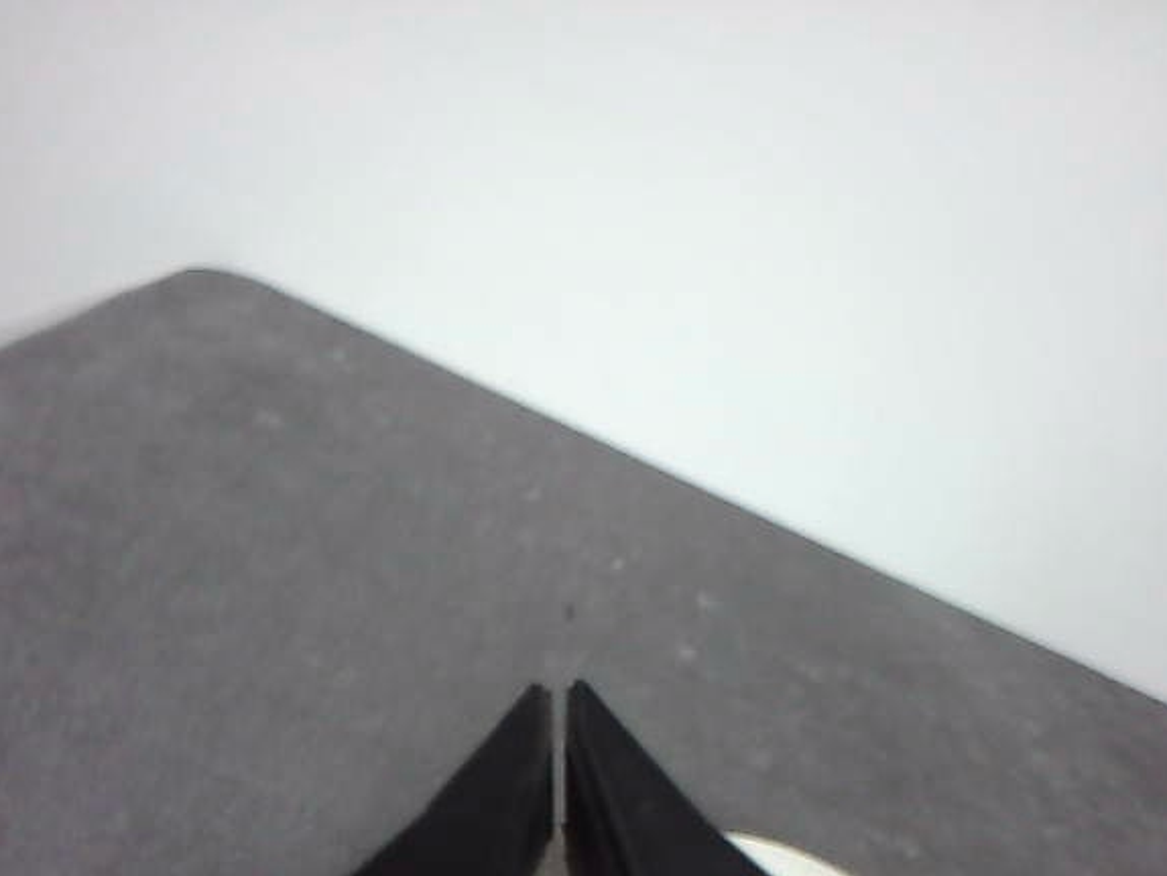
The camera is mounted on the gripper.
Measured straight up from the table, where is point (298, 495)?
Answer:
0.0 centimetres.
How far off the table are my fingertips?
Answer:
19.6 centimetres.
